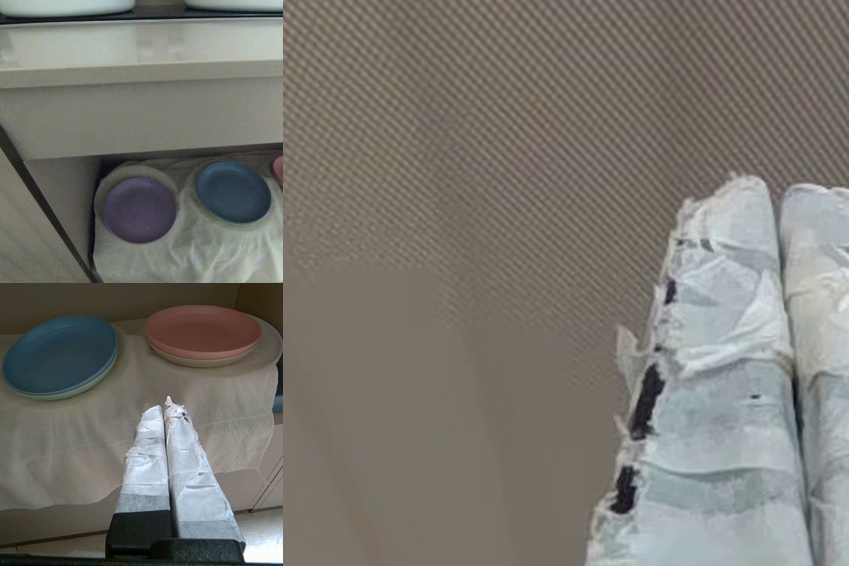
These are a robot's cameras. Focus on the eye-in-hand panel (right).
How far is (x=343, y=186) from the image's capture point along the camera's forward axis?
0.27 meters

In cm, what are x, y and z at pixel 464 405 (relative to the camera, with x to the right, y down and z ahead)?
(-2.7, 3.3, 33.3)

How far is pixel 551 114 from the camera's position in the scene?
0.24 meters

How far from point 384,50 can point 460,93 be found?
0.02 m

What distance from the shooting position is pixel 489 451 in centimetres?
35.2

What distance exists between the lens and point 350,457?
0.35 meters

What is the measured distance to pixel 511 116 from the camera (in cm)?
24.2

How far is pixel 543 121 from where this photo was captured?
24.2 cm

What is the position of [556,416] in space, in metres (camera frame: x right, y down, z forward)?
(-0.002, 0.037, 0.333)

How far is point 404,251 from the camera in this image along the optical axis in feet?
0.93

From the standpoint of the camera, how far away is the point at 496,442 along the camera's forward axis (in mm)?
348

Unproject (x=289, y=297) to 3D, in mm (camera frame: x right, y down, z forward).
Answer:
(-66, 4, 300)

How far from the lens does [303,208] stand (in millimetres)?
273
